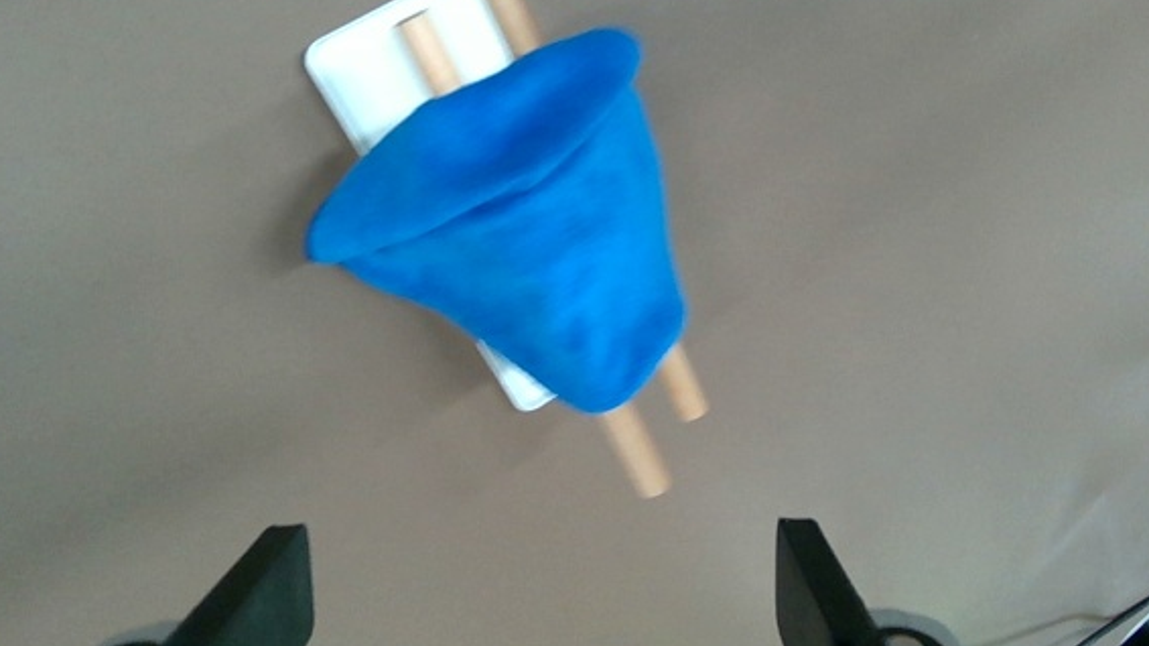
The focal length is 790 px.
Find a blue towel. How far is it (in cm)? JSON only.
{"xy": [502, 210], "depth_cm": 29.1}
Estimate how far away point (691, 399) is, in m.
0.401
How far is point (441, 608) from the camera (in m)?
0.485
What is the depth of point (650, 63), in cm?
45.8
